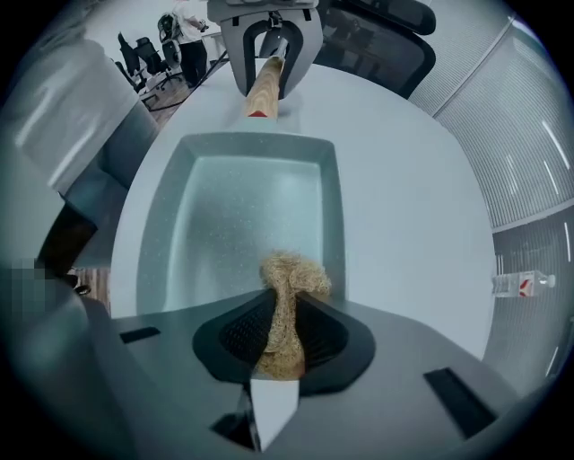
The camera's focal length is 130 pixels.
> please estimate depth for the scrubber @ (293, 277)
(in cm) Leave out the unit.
10.7
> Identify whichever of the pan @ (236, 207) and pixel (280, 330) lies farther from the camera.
pan @ (236, 207)
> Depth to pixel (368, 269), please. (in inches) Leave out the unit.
4.6
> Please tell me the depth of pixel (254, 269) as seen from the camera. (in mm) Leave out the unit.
107
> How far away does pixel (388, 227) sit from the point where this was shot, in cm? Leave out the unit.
13.0
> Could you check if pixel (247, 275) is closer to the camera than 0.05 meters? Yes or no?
No
